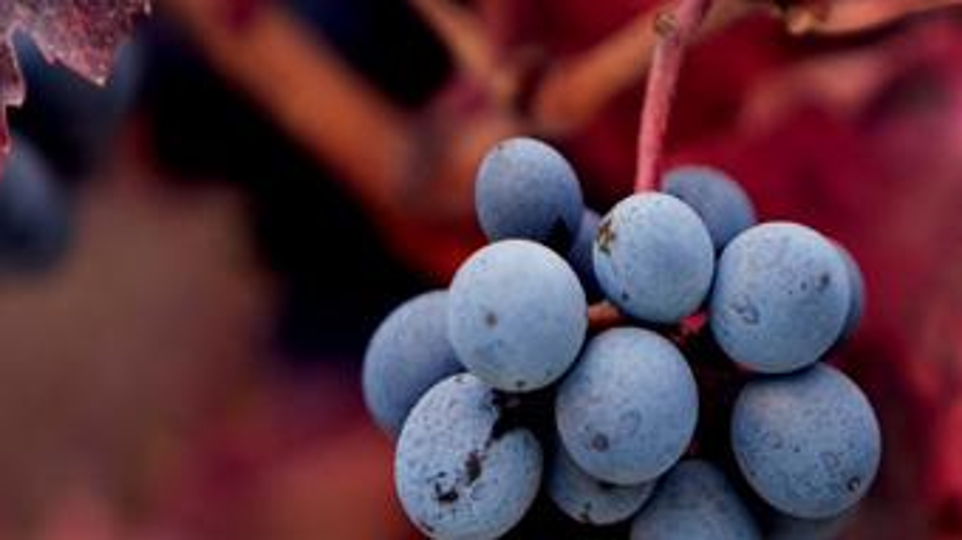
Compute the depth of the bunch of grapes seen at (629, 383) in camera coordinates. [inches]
9.7 inches
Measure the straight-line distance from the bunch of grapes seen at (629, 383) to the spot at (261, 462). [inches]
6.8 inches
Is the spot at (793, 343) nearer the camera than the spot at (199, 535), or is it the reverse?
The spot at (793, 343)
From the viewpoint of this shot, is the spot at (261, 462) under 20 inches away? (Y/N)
Y
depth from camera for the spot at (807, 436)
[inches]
10.0 inches
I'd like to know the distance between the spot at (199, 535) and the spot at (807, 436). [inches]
6.9 inches
